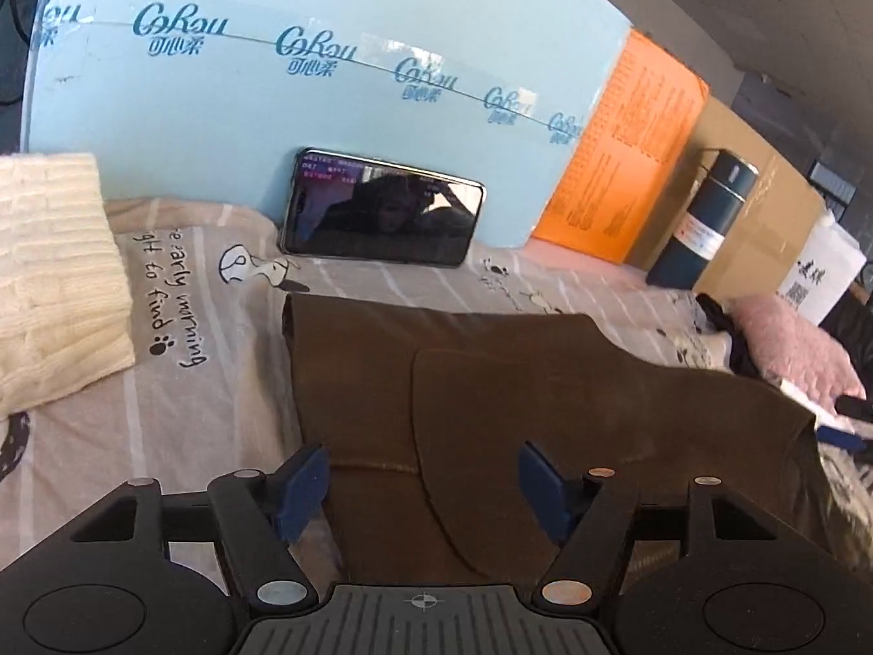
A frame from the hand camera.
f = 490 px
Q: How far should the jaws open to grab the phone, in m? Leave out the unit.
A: 0.073
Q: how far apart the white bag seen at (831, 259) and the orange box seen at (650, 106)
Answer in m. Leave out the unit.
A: 0.635
